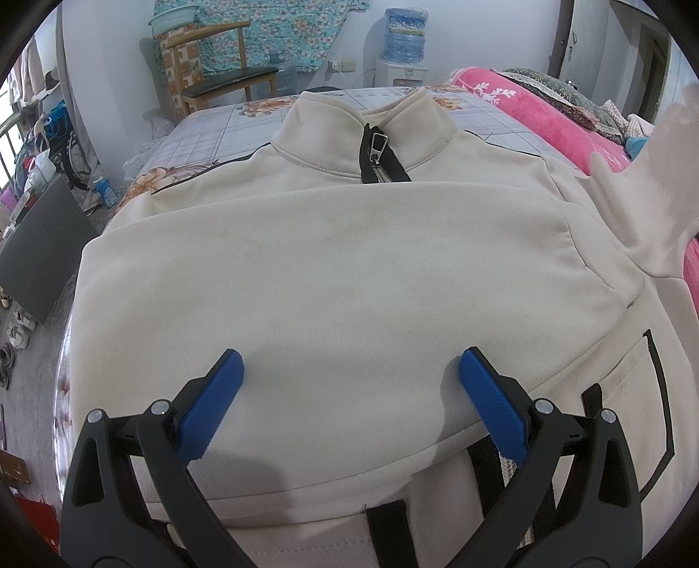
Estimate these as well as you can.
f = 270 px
What's the z-distance of the spot at pixel [201, 355] from the camera?
10.5 centimetres
In this image, is the spot at pixel [330, 77] over 330 centimetres away from the camera?
No
Tell me how far into the scene the spot at pixel [233, 233] sits, measured from the camera.
14.5 centimetres
I want to know how far the spot at pixel [487, 234] is from the camera.
15.2 centimetres
Depth reading at the spot at pixel [344, 63]?
132.0 centimetres
Could you estimate how far the spot at pixel [180, 407] is from the camera?
6.5 centimetres
